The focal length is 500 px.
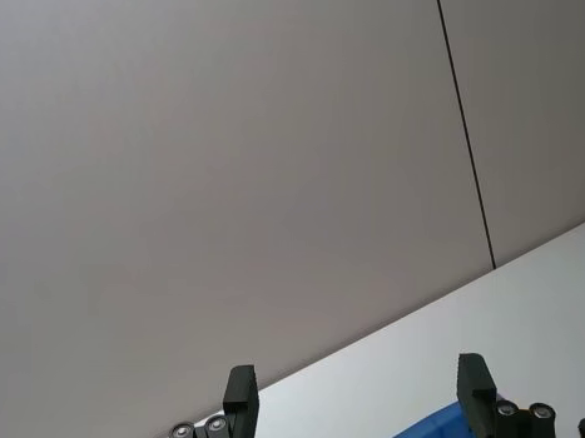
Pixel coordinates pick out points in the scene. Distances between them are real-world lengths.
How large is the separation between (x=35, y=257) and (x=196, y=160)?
180 millimetres

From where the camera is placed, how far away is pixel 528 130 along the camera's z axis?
26.14 inches

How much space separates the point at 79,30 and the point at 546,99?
58.7 cm

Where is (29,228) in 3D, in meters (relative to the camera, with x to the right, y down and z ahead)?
(-0.250, 0.009, 0.490)

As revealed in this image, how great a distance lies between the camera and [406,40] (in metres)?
0.582

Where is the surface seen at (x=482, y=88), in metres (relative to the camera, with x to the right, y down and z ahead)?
(0.250, -0.172, 0.628)

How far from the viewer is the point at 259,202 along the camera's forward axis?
1.838 ft

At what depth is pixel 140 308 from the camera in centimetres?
53.8

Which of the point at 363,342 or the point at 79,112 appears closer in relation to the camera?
the point at 79,112

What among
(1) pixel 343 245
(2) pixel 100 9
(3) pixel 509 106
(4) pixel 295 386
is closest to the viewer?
(2) pixel 100 9

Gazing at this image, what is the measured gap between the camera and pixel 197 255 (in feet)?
1.798

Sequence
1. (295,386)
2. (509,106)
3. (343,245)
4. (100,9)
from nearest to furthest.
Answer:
(100,9)
(295,386)
(343,245)
(509,106)

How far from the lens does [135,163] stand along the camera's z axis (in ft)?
1.673

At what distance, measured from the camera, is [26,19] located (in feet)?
1.498

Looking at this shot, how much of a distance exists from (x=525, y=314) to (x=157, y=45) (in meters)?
0.494

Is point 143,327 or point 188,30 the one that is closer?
point 188,30

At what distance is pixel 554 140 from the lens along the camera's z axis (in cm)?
68.1

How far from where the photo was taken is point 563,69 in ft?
2.164

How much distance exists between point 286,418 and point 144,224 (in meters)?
0.250

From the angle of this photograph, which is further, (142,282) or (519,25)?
(519,25)

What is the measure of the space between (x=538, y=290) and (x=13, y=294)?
1.891ft

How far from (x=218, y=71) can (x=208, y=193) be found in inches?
5.05

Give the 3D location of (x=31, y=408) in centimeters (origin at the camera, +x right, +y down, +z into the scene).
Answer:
(-26.3, 19.2, 52.0)
